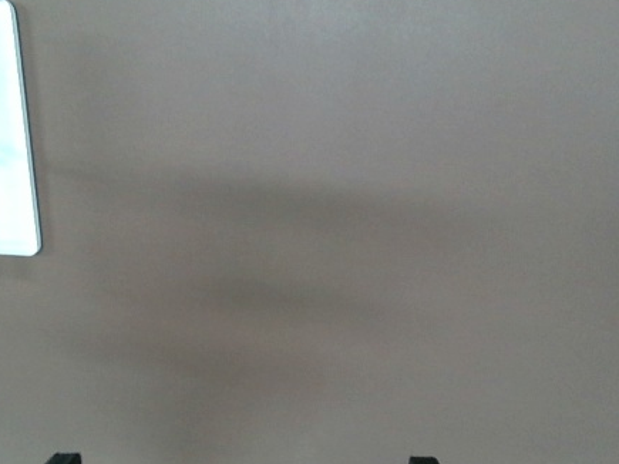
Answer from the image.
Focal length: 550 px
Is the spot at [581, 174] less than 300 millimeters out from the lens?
no

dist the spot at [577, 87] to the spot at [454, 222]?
about 158 millimeters

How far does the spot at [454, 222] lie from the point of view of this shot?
about 542 millimeters

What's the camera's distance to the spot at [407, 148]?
about 521 millimeters

